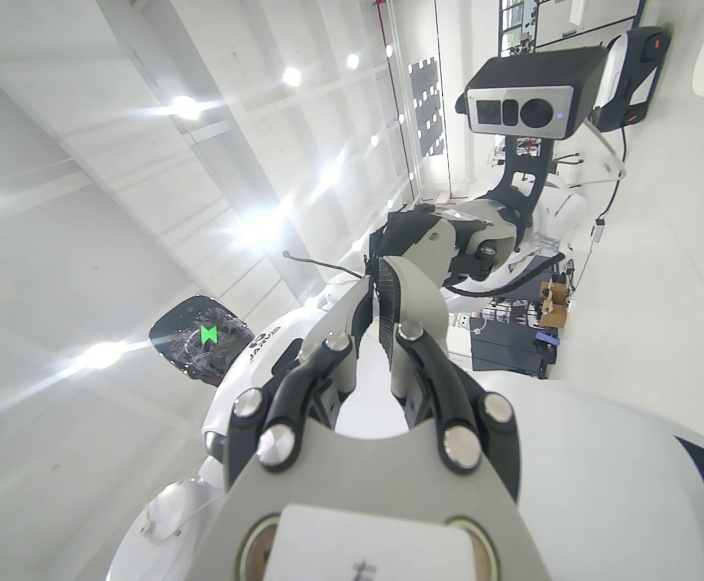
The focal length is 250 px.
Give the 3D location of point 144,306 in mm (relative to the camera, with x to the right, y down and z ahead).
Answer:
(-3795, 573, 4070)

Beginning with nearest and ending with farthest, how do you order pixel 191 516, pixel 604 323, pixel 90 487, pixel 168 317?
1. pixel 191 516
2. pixel 168 317
3. pixel 604 323
4. pixel 90 487

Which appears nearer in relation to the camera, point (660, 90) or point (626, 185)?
point (660, 90)

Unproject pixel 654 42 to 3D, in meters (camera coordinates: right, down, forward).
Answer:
(1.965, -1.604, 1.683)

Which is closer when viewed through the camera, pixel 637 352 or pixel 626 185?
pixel 637 352

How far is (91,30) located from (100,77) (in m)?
0.539

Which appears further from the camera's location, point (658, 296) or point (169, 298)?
point (169, 298)

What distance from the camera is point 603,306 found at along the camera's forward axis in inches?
96.78

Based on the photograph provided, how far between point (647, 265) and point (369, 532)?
8.675 ft

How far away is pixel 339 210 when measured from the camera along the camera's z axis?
237.11 inches

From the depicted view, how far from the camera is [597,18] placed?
7.061 feet

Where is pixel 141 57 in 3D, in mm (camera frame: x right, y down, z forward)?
(-3330, -3072, 3503)

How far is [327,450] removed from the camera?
58 mm

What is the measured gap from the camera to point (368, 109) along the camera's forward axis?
610.9 centimetres

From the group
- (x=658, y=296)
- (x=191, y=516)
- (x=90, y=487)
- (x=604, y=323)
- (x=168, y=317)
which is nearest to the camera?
(x=191, y=516)

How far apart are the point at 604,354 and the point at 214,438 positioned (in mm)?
3116

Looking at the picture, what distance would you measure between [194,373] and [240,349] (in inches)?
3.85

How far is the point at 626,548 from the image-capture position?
189 millimetres

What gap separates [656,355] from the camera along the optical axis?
1544 mm

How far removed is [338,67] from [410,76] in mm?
2204

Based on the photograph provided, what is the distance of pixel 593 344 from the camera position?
101.23 inches

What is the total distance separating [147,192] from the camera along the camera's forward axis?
12.180ft

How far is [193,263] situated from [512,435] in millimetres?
5278
